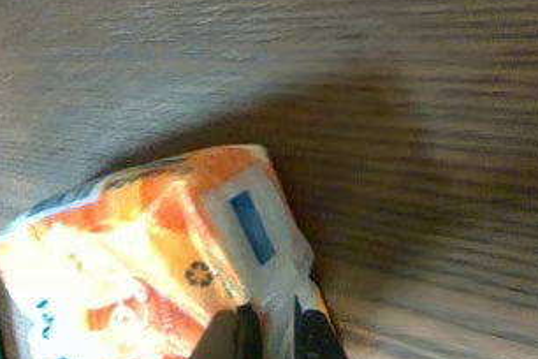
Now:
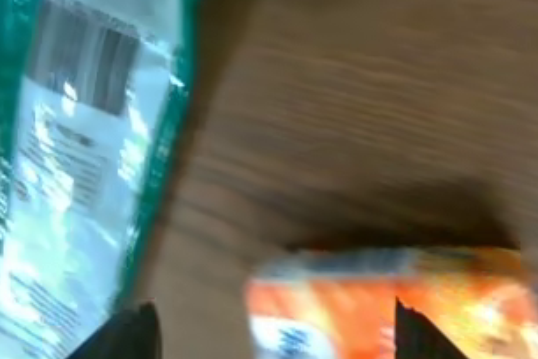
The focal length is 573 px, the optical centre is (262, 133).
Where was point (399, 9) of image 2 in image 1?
out of view
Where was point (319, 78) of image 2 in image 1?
[34, 84]
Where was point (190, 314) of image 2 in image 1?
hidden
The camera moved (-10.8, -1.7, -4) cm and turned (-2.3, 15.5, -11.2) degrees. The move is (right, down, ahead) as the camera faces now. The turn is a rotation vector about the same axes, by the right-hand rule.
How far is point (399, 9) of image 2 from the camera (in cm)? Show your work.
Match in image 1: out of view, so can't triangulate
Depth by eye ≈ 15.2 cm
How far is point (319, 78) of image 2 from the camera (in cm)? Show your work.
Match in image 1: (34, 84)
Lens distortion: small
Without the rotation = (34, 84) rotated by (2.3, -15.5, 11.2) degrees = (-154, -17)
Shift in x = -154 - 319 = -473 px
Pixels from centre = -154 - 262 = -416 px
Depth = (focal length · move right - pixels from centre · move ahead) / shift = (573 · (-10.8) - (-416) · (-4)) / (-473) = (-6188.4 - 1664) / (-473) = -7852.4 / (-473) = 16.6 cm
